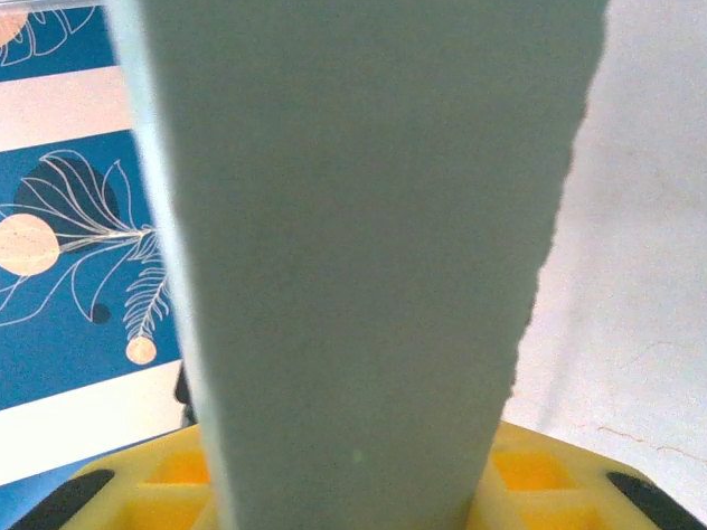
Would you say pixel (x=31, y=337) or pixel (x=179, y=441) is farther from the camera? pixel (x=31, y=337)
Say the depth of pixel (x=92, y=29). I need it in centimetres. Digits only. 72.9
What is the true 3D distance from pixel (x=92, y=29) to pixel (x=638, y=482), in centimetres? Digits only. 92.6
